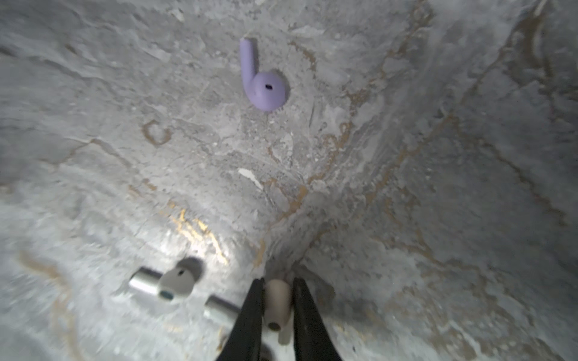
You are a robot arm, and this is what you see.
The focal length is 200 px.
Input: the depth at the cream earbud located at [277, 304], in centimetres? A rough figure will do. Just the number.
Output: 9
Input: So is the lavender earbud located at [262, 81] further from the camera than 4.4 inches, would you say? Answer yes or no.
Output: no
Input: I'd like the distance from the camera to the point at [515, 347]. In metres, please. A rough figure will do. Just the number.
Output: 0.10
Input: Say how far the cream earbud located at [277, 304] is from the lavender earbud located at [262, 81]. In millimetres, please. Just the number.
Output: 91
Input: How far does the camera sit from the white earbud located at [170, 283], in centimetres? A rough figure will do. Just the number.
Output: 9
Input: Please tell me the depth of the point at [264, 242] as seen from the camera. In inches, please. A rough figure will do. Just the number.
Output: 4
